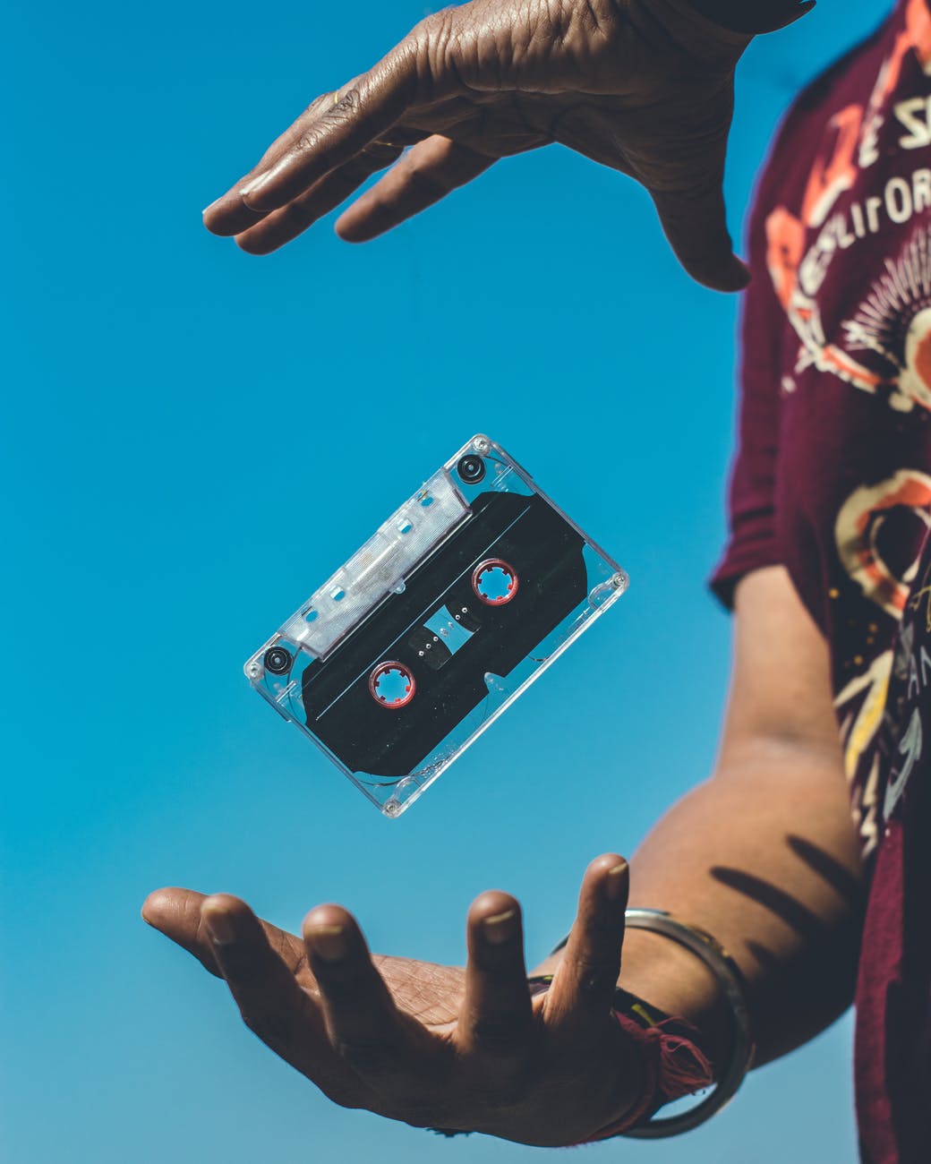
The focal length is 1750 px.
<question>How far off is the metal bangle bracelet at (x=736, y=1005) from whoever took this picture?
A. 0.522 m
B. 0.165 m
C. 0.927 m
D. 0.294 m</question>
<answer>A. 0.522 m</answer>
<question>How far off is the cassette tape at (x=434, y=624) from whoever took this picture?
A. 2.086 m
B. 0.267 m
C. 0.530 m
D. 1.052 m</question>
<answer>C. 0.530 m</answer>
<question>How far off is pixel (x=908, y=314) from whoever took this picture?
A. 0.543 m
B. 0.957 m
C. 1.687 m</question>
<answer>A. 0.543 m</answer>
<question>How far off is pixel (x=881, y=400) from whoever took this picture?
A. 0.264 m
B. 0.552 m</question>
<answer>B. 0.552 m</answer>
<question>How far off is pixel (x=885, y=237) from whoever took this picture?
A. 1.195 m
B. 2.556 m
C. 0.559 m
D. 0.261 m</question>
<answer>C. 0.559 m</answer>
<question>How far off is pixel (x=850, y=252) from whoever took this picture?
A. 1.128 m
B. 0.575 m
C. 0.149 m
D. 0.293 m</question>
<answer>B. 0.575 m</answer>
